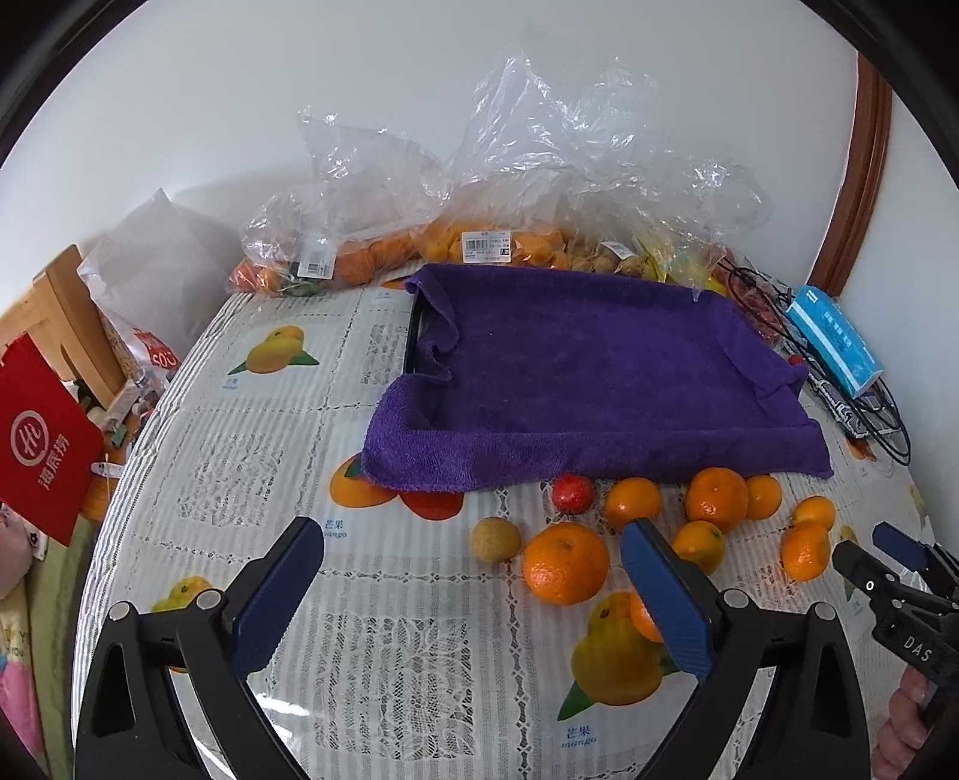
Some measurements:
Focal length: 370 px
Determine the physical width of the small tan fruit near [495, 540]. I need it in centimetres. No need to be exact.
3
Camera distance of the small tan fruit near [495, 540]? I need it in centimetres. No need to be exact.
18
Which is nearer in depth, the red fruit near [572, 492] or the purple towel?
red fruit
